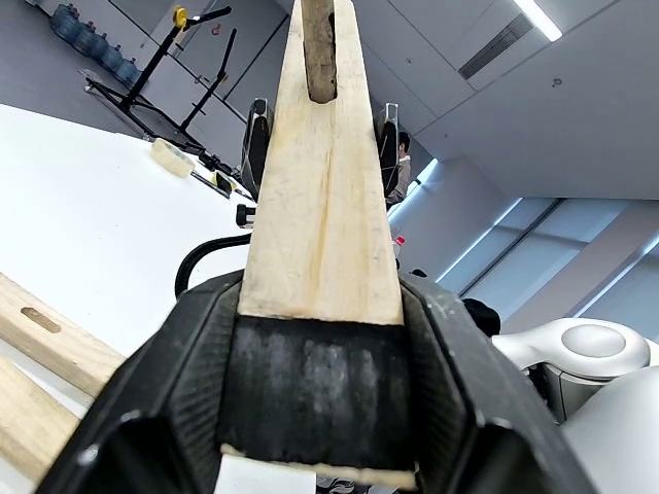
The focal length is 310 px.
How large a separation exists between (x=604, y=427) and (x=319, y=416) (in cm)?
24.5

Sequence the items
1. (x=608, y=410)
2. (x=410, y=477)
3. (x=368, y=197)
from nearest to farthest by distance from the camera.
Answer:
(x=410, y=477) → (x=368, y=197) → (x=608, y=410)

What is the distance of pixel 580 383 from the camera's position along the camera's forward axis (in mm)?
256

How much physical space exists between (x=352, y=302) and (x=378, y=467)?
35mm

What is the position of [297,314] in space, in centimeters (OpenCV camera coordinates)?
(-0.8, 1.2, 7.6)

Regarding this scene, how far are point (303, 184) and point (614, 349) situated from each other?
11.88 inches

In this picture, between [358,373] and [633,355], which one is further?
[633,355]

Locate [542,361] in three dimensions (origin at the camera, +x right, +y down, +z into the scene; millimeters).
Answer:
(190, 88, 279)

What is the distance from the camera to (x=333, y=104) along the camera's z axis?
0.123 m

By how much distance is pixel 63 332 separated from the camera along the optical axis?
268mm

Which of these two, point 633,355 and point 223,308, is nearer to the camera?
point 223,308

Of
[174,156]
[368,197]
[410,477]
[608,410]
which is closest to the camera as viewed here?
[410,477]

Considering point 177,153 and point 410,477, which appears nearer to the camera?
point 410,477

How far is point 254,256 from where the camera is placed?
0.279ft

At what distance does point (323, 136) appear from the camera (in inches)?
4.50

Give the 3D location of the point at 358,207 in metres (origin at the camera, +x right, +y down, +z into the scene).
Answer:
(0.009, -0.017, 0.096)

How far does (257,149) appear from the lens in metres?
0.129

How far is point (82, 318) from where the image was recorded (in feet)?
0.990

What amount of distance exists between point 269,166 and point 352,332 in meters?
0.065

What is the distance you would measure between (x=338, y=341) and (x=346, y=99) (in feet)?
0.323

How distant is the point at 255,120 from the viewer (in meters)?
0.126

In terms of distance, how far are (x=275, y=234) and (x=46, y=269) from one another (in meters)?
0.355

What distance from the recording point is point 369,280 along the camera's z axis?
8.1 cm
